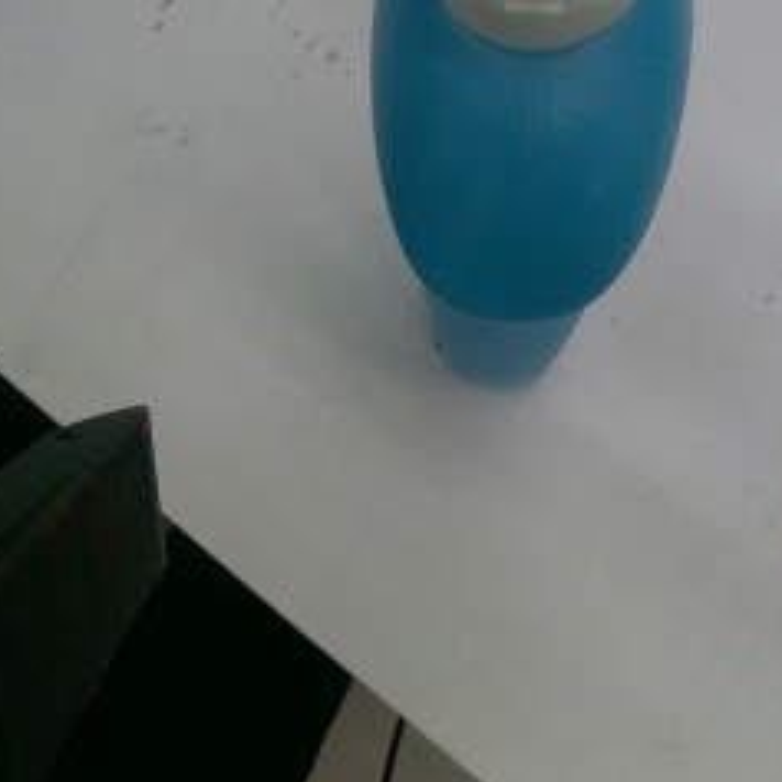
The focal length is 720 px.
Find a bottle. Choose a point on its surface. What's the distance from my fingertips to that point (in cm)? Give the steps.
Where the fingertips would meet: at (468, 437), depth ~ 11.2 cm
Bottle: at (529, 163), depth ~ 10.9 cm
Ahead = object depth - fingertip depth = 10.9 - 11.2 = -0.3 cm
Right of the fingertips ~ 0.9 cm
Down from the fingertips ~ -4.2 cm
Total distance = sqrt(ahead**2 + right**2 + down**2) = sqrt((-0.3)**2 + 0.9**2 + (-4.2)**2) = 4.3 cm
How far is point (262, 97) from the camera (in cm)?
29.2
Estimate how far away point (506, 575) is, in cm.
26.8
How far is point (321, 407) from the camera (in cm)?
28.0
